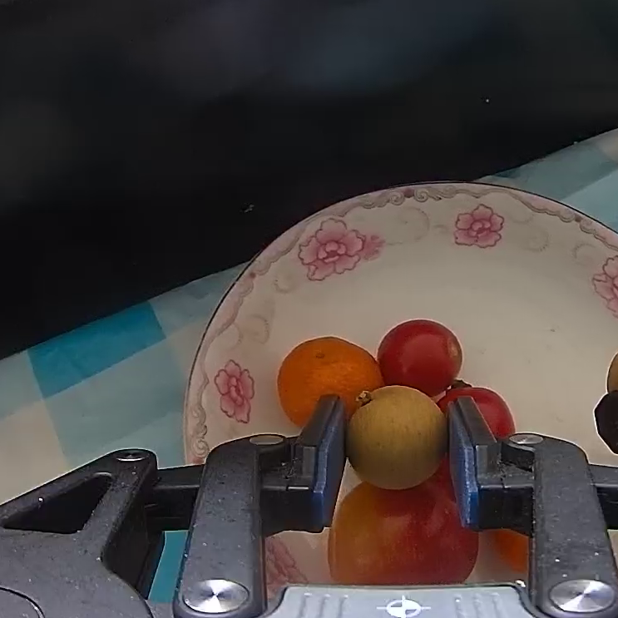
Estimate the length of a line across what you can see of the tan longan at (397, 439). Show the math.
Actual size ≈ 2.5 cm
Edge pixels: (397, 385), (397, 490)
Size in pixels = 490 − 385 = 105 px
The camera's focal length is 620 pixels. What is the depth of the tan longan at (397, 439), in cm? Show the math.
Depth = focal length × actual size ÷ size in pixels = 620 × 2.5 ÷ 105 = 14.8 cm
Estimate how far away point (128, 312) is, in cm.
22.5
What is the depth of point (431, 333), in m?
0.199
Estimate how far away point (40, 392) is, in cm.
20.1
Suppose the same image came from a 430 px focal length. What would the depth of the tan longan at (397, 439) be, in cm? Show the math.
Depth = focal length × actual size ÷ size in pixels = 430 × 2.5 ÷ 105 = 10.2 cm
